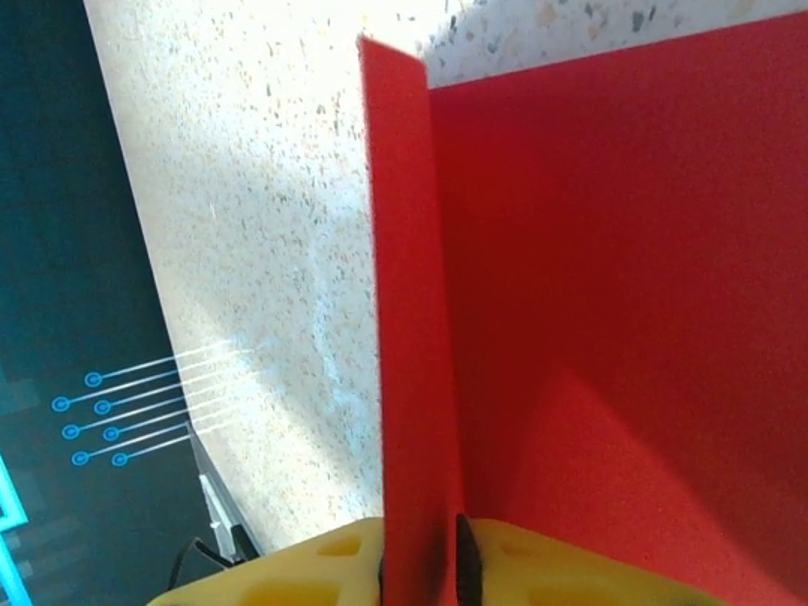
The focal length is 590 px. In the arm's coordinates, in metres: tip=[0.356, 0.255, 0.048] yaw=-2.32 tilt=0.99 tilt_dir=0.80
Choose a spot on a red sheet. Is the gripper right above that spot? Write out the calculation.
Red sheet: at (646, 237)
Where the gripper would land: (578, 468)
Gap right in the picture ≈ 0.006 m
Gap up in the picture ≈ 0.045 m
Picture right, in the arm's axes = (cos(yaw), sin(yaw)) = (cos(-2.32), sin(-2.32)) = (-0.681, -0.732)
Picture up, in the arm's axes = (-sin(yaw), cos(yaw)) = (0.732, -0.681)
Move = gap right × picture right + gap up × picture up = 0.006 × (-0.681, -0.732) + 0.045 × (0.732, -0.681) = (0.029, -0.035) m
Target = tip + move = (0.356, 0.255) + (0.029, -0.035) = (0.385, 0.220) m
Distance to move = √(0.029² + (-0.035)²) = 0.045 m
Lined up (within 0.02 m)? 0.045 ≥ 0.02, so no
